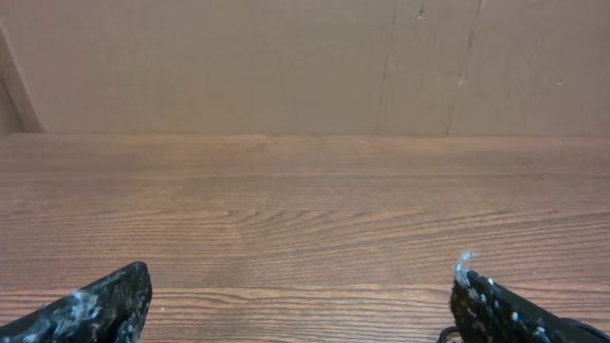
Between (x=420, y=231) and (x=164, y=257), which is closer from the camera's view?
(x=164, y=257)

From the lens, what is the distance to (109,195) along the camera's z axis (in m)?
0.428

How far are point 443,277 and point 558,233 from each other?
0.594 ft

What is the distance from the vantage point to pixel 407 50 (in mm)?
557

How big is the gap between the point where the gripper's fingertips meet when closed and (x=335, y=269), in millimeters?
237

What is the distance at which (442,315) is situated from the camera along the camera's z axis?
0.274 metres

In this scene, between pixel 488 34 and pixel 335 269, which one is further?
pixel 488 34

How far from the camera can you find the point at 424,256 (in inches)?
13.29

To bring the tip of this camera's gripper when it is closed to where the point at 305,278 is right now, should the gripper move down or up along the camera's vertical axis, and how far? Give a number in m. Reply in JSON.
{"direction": "down", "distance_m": 0.073}

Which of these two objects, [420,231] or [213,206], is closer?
[420,231]

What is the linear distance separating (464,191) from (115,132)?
645mm

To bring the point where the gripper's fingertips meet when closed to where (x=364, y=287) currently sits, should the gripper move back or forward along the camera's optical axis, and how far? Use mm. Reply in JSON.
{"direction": "forward", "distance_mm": 205}

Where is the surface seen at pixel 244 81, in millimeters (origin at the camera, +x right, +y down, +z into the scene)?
(-114, -169, 576)

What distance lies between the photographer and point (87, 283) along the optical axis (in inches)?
11.75

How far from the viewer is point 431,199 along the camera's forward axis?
0.433m

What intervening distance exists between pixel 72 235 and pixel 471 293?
41.8cm

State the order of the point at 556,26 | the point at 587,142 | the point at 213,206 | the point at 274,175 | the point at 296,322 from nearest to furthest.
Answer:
the point at 296,322
the point at 213,206
the point at 274,175
the point at 556,26
the point at 587,142

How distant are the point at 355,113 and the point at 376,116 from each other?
43 mm

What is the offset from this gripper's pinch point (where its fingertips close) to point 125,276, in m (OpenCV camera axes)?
(-0.047, -0.006, -0.013)

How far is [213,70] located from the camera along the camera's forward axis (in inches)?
22.28

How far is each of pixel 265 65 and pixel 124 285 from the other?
53.3 centimetres

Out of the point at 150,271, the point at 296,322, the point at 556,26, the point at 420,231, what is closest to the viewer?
the point at 296,322

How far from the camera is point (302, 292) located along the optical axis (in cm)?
29.4

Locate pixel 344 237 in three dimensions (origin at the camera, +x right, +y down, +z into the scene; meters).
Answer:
(0.045, 0.076, 0.361)

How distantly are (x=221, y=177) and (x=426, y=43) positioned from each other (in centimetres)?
42.7

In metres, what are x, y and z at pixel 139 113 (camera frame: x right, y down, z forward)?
(-0.324, -0.114, 0.600)

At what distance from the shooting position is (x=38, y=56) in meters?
0.547
